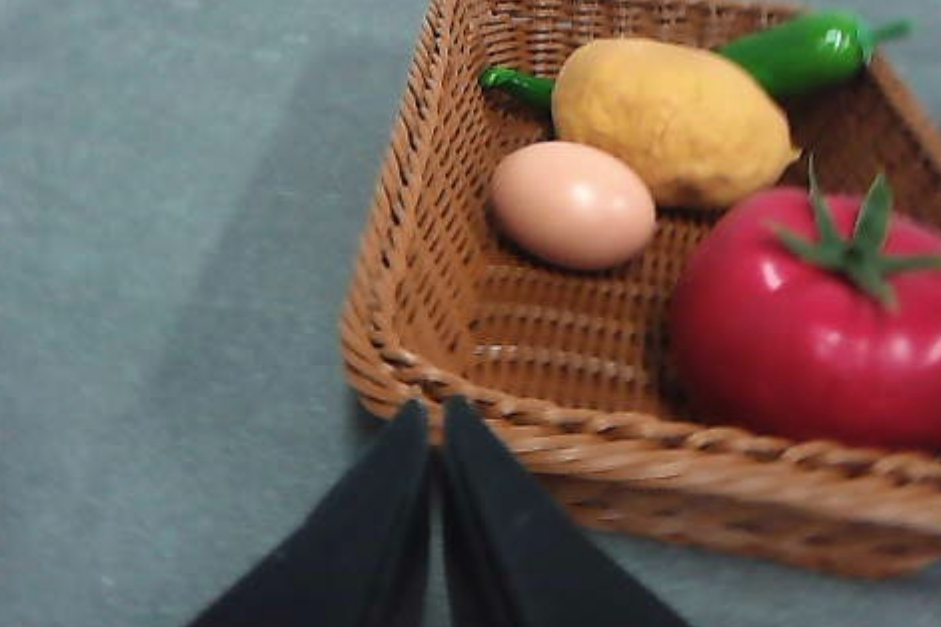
1. check: width of the egg seen at <572, 206> < 8 cm? Reply YES or NO.
YES.
2. What's the spatial distance between the orange-yellow lumpy fruit seen at <676, 120> and the worktop seen at <82, 326> (cm)? Just the number.
21.7
3. Okay, the egg seen at <572, 206> versus the pepper seen at <800, 52>: which one's closer to the camera?
egg
4. Nearer to camera: the wicker basket seen at <442, 326>, or the orange-yellow lumpy fruit seen at <676, 120>?
wicker basket
5. What's the range from the camera to the worktop seen at <82, 326> (cm)? Just the number.
29.3
